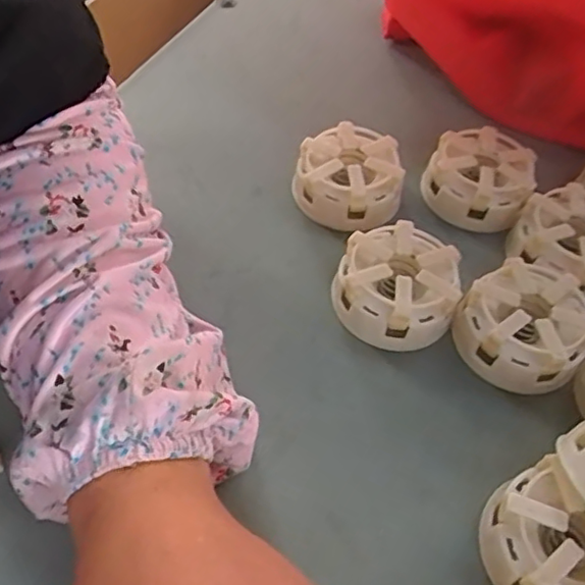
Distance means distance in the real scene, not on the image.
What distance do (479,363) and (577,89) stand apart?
268 millimetres

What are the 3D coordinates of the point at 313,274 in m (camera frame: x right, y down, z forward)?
(0.012, -0.010, 0.357)

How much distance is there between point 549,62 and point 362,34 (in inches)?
6.01

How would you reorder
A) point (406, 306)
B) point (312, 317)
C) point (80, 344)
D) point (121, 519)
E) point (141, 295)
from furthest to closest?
1. point (312, 317)
2. point (406, 306)
3. point (141, 295)
4. point (80, 344)
5. point (121, 519)

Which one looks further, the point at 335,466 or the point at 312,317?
the point at 312,317

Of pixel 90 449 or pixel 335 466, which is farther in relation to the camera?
pixel 335 466

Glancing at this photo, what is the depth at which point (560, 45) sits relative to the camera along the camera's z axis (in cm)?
41.3

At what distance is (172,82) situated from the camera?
21.63 inches

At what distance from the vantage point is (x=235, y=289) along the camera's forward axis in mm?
345

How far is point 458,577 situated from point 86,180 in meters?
0.237

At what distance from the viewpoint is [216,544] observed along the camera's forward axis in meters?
0.213

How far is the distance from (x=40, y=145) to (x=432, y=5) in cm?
29.8

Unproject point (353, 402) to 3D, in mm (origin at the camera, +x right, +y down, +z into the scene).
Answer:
(31, 55, 313)

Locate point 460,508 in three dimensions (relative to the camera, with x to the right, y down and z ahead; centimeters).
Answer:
(7.5, 9.7, 27.9)

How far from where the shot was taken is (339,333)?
33.7cm

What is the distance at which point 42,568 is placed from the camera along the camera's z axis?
253mm

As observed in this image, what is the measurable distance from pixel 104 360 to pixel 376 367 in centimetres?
14.6

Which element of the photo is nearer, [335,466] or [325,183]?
[335,466]

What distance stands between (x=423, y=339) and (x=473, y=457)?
0.066 m

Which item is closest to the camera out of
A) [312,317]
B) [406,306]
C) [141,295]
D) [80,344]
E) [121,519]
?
[121,519]

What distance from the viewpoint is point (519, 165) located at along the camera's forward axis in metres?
0.391

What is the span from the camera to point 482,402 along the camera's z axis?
1.035 feet

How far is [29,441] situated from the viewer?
0.743 ft
